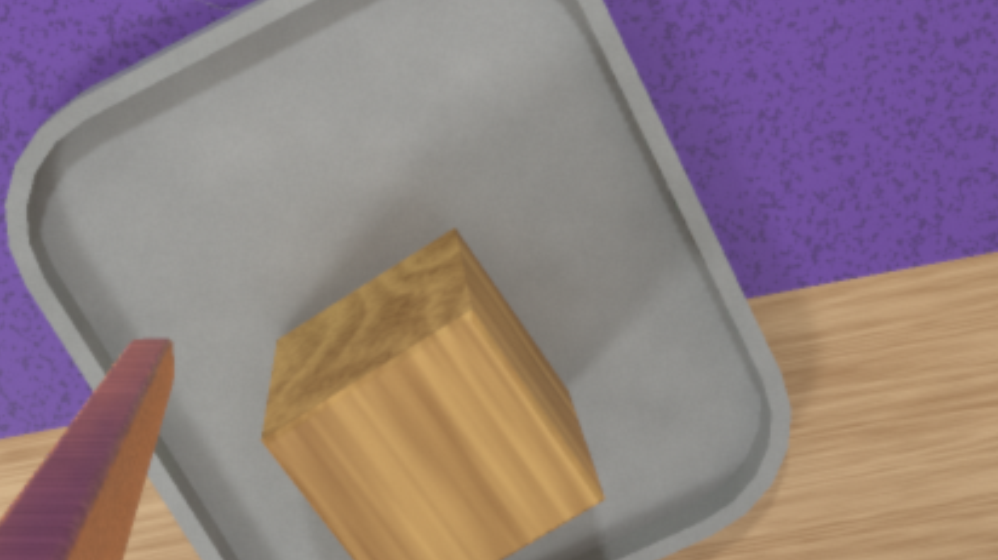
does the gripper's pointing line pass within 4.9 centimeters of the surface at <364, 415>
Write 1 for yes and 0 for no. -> 0
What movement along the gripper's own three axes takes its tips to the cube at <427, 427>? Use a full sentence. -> The TCP reaches the cube at <427, 427> after a tool-frame translation of 2.2 centimeters left, 5.9 centimeters down and 9.2 centimeters forward.
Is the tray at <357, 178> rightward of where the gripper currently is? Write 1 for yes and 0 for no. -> 0
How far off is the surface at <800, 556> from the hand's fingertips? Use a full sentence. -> The surface at <800, 556> sits 20.3 centimeters from the gripper's fingertips.
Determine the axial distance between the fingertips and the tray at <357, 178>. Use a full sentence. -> Ignoring sideways offset, the tray at <357, 178> is ahead of the fingertips along the gripper's axis by 14.1 centimeters.
